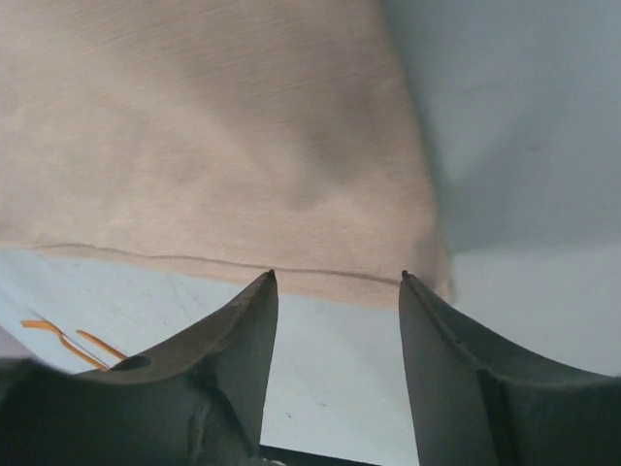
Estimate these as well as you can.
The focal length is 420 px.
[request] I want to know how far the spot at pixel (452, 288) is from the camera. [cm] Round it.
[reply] 15 centimeters
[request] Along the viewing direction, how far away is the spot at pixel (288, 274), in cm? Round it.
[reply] 20 centimeters
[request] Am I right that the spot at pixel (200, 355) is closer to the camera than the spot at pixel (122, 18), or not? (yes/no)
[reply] yes
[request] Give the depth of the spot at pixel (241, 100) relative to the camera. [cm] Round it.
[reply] 15 centimeters
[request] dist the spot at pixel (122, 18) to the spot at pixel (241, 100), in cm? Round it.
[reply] 5 centimeters
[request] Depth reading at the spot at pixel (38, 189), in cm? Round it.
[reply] 28 centimeters
